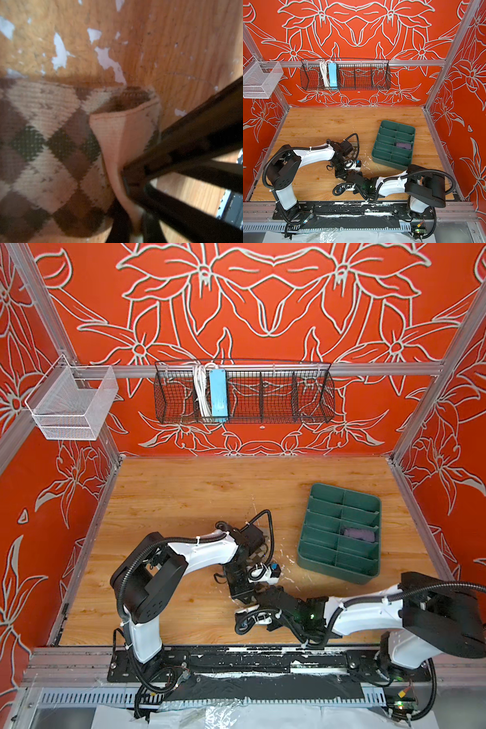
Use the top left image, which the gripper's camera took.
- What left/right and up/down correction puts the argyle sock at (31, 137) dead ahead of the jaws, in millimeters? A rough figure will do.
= left by 49, up by 50
